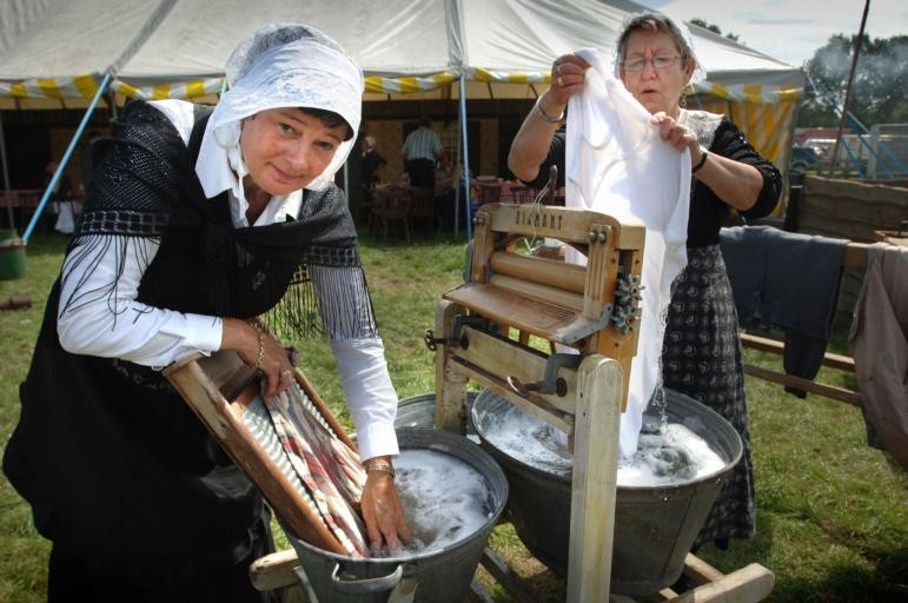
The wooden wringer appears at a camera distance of 183 cm.
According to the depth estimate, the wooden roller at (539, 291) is 198 cm from the camera.
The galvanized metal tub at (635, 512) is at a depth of 190 cm.
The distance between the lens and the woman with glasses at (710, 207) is 248 cm.
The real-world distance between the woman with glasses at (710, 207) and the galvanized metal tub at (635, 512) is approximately 95 cm.
